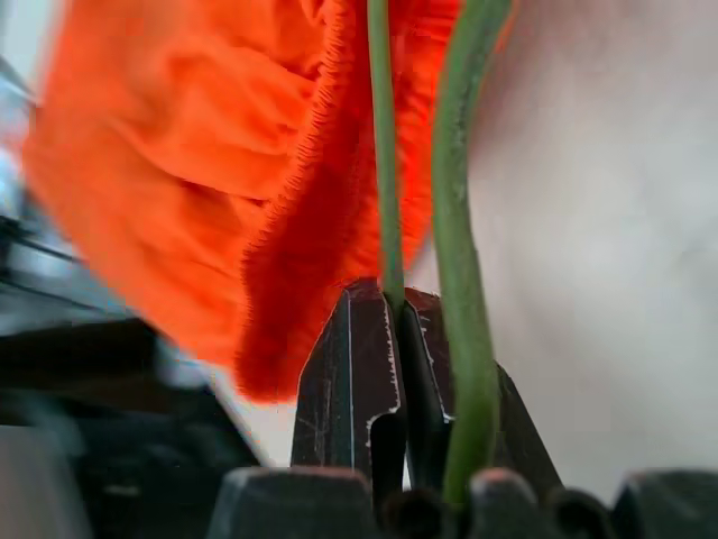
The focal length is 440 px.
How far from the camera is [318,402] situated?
0.062 m

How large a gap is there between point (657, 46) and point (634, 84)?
10 millimetres

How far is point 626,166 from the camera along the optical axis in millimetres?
123

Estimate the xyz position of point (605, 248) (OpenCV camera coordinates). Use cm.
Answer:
(7.3, -0.6, 12.8)

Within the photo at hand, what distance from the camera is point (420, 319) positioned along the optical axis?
6.8 centimetres

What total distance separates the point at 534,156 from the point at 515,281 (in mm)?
40

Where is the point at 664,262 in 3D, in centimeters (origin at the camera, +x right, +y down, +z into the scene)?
(8.4, -0.2, 11.9)

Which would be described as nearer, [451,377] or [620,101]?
[451,377]

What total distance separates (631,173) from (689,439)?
0.073 m

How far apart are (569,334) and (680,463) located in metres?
0.043

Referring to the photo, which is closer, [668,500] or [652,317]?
[668,500]

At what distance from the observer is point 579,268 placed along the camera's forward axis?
0.433 ft

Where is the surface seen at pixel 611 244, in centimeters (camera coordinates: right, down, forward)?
(7.4, -0.7, 12.6)

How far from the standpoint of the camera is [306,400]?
0.064 meters

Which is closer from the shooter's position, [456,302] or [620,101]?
[456,302]

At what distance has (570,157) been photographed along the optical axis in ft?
0.430

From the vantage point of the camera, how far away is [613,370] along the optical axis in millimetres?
128

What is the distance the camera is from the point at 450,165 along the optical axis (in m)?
0.064

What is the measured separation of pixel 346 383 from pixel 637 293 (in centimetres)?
10.3

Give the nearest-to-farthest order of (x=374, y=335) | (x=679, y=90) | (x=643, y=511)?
(x=643, y=511) → (x=374, y=335) → (x=679, y=90)

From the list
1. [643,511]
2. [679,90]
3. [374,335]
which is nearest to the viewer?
[643,511]

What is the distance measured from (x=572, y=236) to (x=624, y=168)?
0.023 metres

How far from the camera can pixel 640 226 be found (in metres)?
0.122
